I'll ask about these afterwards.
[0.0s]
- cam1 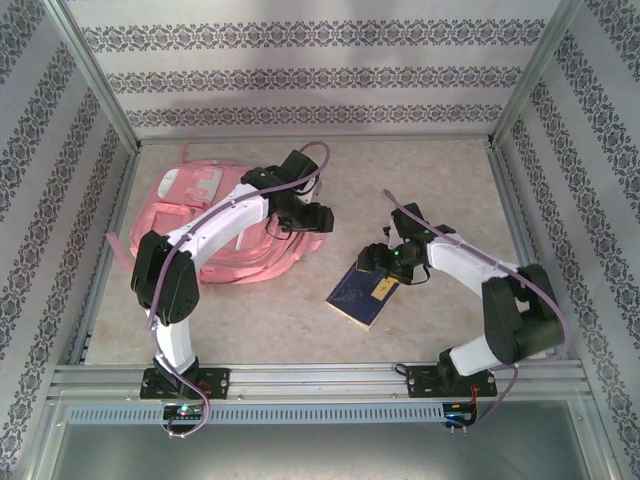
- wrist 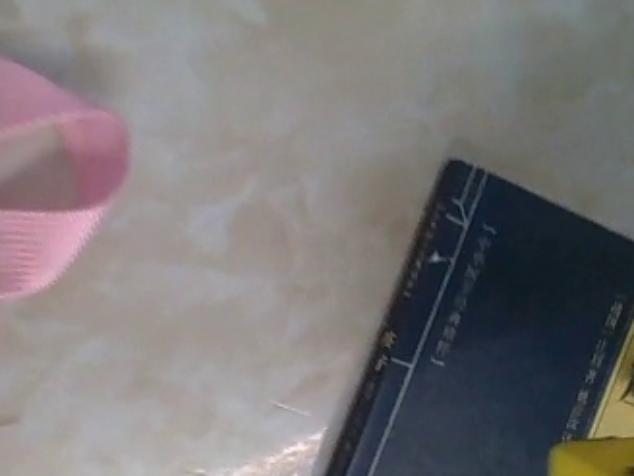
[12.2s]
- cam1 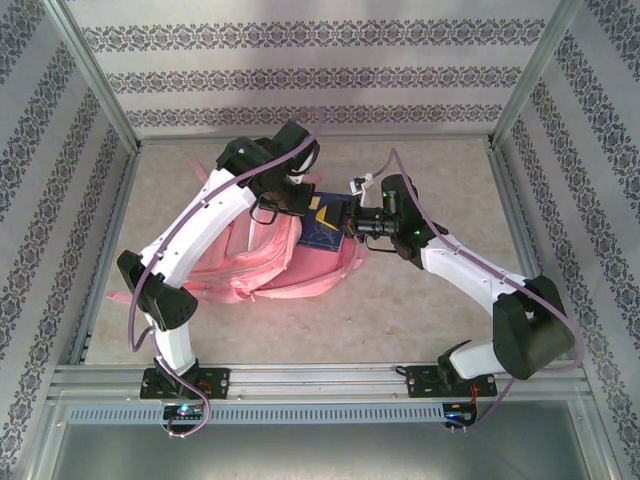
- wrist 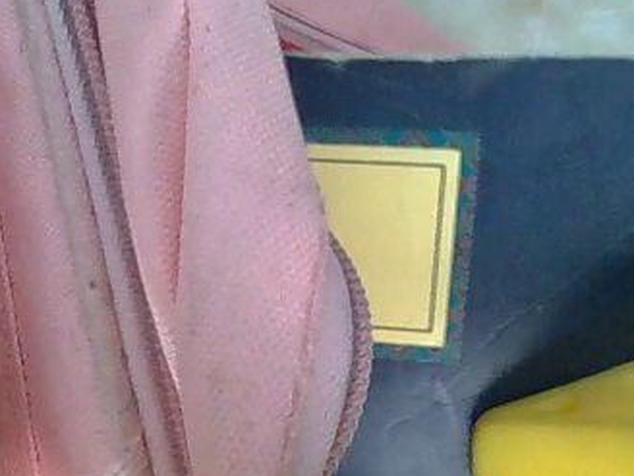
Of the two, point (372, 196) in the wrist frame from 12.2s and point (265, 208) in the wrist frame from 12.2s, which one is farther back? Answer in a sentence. Looking at point (372, 196) in the wrist frame from 12.2s and point (265, 208) in the wrist frame from 12.2s, the one further back is point (372, 196) in the wrist frame from 12.2s.
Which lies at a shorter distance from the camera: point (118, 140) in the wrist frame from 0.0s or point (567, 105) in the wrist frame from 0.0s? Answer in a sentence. From the camera's viewpoint, the closer of point (118, 140) in the wrist frame from 0.0s and point (567, 105) in the wrist frame from 0.0s is point (118, 140) in the wrist frame from 0.0s.
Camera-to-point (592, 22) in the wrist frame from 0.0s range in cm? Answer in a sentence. Relative to the camera, point (592, 22) in the wrist frame from 0.0s sits at a depth of 28.1 centimeters.
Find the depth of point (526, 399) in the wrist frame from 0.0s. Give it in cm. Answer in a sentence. Point (526, 399) in the wrist frame from 0.0s has a depth from the camera of 26.8 centimeters.
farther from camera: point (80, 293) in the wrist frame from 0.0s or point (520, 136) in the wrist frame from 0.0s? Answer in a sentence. Between point (80, 293) in the wrist frame from 0.0s and point (520, 136) in the wrist frame from 0.0s, the one lying at greater depth is point (520, 136) in the wrist frame from 0.0s.
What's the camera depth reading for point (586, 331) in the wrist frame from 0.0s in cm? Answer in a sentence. Point (586, 331) in the wrist frame from 0.0s is at a depth of 27.4 centimeters.
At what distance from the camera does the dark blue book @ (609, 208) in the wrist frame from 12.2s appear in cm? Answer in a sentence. Looking through the camera, the dark blue book @ (609, 208) in the wrist frame from 12.2s is about 11.7 centimeters away.
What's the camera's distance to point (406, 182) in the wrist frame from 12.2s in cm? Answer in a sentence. The z-distance from the camera to point (406, 182) in the wrist frame from 12.2s is 12.0 centimeters.
